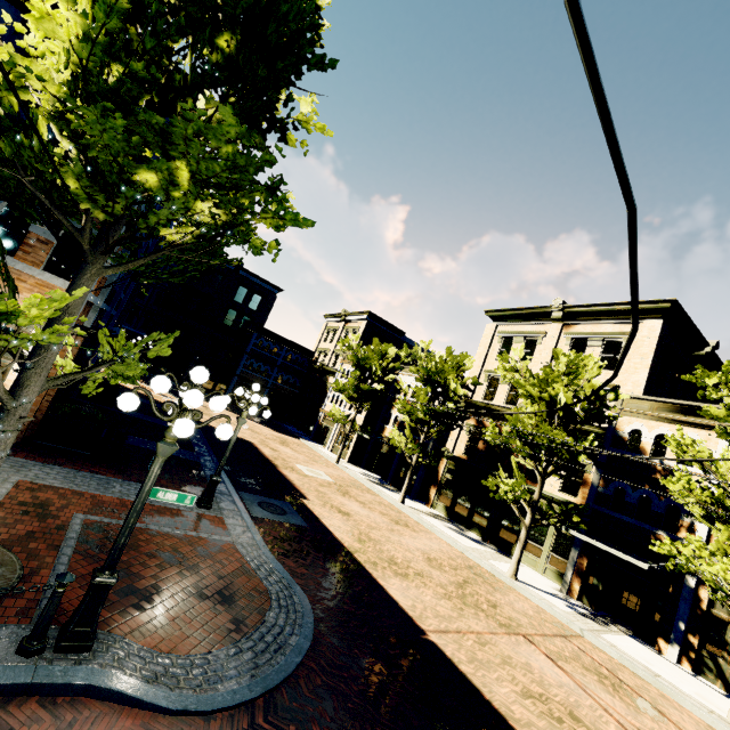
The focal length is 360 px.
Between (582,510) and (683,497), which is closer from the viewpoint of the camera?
(683,497)

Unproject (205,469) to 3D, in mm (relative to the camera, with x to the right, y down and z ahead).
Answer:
(-5950, 3903, 13648)

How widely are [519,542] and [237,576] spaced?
13019mm

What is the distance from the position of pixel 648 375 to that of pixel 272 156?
67.2 feet

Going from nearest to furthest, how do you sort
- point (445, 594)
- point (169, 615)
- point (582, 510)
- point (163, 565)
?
point (169, 615)
point (163, 565)
point (445, 594)
point (582, 510)

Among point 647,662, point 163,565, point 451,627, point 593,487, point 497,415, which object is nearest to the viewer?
point 163,565

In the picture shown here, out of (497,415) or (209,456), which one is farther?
(497,415)

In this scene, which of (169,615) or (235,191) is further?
(169,615)

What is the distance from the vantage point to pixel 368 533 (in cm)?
1438

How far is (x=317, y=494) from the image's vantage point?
17.2 m

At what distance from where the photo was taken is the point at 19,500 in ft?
23.2

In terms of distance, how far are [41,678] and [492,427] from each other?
627 inches

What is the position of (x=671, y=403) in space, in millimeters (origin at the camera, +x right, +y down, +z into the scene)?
(13569, 1693, 16172)

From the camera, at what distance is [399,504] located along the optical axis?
72.3 ft

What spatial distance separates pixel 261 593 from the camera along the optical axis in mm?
7398

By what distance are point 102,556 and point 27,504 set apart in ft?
6.92

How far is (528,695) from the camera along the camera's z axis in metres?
7.67

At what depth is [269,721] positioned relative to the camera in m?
4.71

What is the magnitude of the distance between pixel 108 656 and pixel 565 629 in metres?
13.9

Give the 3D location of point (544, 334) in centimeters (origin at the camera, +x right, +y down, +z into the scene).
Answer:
(1151, -194, 2339)

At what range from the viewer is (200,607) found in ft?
20.4

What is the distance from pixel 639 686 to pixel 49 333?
1596 centimetres

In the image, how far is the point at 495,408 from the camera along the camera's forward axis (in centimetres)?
2383
